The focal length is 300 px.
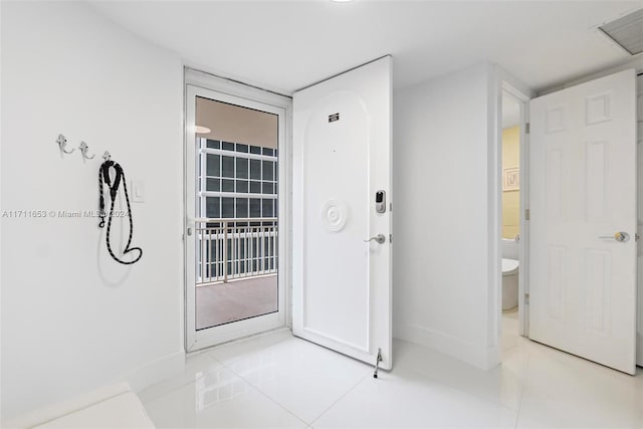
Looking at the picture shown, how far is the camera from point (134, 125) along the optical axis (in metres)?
1.87

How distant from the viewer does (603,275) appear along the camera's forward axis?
220 cm

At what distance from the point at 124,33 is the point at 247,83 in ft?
3.12

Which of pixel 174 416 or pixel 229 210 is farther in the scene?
pixel 229 210

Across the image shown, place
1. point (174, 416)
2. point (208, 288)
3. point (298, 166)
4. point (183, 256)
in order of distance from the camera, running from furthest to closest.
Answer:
1. point (208, 288)
2. point (298, 166)
3. point (183, 256)
4. point (174, 416)

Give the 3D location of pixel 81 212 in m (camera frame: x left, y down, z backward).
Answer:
(1.33, -0.01, -1.65)

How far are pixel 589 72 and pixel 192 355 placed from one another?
3.82 meters

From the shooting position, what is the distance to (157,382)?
6.44ft

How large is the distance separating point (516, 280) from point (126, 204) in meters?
3.90

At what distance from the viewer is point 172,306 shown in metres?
2.07

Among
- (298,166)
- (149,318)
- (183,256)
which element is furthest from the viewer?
(298,166)

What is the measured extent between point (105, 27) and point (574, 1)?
8.40ft

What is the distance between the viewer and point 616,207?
2131 mm

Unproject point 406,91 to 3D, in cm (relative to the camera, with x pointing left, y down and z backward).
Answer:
(-76, -109, -267)

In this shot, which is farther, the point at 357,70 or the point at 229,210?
the point at 229,210

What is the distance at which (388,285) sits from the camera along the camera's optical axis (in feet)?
6.95

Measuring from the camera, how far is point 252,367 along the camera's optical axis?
86.1 inches

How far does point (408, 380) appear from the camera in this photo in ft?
6.63

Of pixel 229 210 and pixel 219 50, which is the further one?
pixel 229 210

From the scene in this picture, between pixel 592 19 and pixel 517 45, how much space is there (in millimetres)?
364

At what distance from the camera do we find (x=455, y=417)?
165 cm

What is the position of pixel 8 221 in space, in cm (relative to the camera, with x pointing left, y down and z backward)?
(147, 3, -140)

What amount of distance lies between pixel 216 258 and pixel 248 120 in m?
1.86
